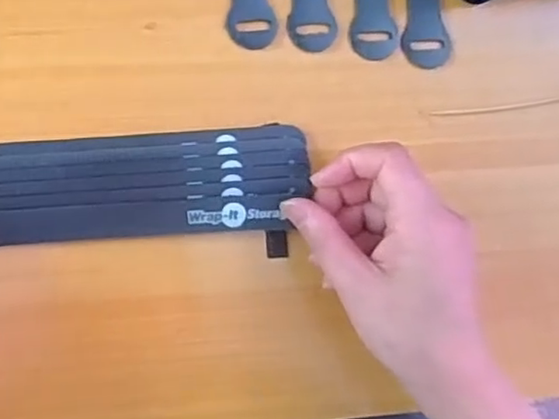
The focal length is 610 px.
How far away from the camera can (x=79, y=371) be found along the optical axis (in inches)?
12.55

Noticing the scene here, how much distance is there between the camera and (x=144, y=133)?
317mm

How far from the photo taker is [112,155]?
313 millimetres

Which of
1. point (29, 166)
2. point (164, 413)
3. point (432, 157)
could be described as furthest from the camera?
point (432, 157)

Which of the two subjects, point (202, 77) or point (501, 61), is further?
point (501, 61)

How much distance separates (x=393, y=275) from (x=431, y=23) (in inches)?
6.10

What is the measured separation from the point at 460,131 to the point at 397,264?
0.361 ft

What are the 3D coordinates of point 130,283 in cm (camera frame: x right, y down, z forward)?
(-8.1, 4.0, 32.8)

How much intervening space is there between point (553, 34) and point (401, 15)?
0.10 metres

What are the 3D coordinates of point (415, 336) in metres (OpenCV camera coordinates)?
(0.059, 0.056, 0.306)

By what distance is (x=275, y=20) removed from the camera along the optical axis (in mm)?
338

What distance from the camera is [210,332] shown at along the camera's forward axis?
33.5cm

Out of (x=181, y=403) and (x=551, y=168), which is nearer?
(x=181, y=403)

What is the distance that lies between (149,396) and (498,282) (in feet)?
0.71

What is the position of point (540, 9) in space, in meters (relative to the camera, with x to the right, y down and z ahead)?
(0.155, -0.123, 0.402)

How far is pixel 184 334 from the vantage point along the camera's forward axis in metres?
0.33

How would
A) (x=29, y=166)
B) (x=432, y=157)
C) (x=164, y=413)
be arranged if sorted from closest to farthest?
(x=29, y=166), (x=164, y=413), (x=432, y=157)

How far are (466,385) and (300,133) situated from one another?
142mm

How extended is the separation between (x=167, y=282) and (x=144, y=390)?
57 mm

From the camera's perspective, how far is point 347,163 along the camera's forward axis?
31.2 centimetres

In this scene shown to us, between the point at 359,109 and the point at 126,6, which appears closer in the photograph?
the point at 126,6

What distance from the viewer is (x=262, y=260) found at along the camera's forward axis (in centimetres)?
33.9

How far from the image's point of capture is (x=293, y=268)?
341 mm
